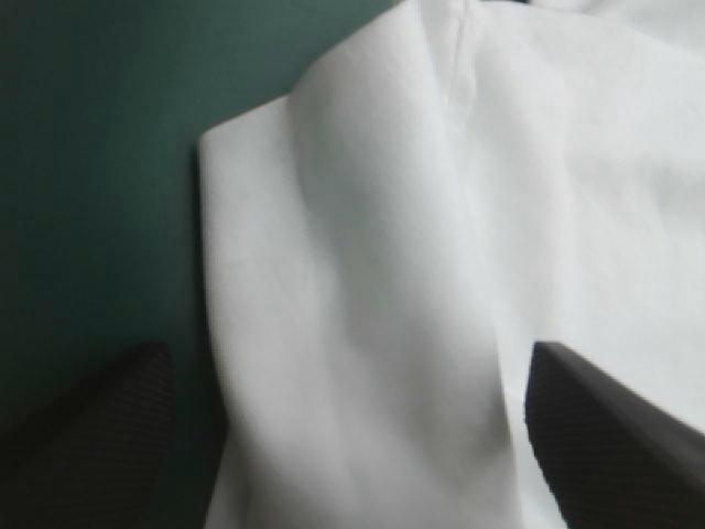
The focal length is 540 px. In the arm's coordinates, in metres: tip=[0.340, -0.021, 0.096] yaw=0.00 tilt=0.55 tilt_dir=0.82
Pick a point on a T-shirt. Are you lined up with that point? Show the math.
T-shirt: pixel (441, 277)
Where the gripper would land: (355, 380)
Offset right in the image ≈ 0.016 m
Offset up in the image ≈ 0.022 m
Image right, in the arm's axes = (cos(yaw), sin(yaw)) = (cos(0.00), sin(0.00)) = (1.000, 0.000)
Image up, in the arm's axes = (-sin(yaw), cos(yaw)) = (0.000, 1.000)
Move = offset right * image right + offset up * image up = 0.016 * (1.000, 0.000) + 0.022 * (0.000, 1.000) = (0.016, 0.022) m
New position = tip + move = (0.340, -0.021) + (0.016, 0.022) = (0.356, 0.001) m
Length of the move = sqrt(0.016^2 + 0.022^2) = 0.027 m
Lined up (within 0.02 m)? 0.027 >= 0.02, so no
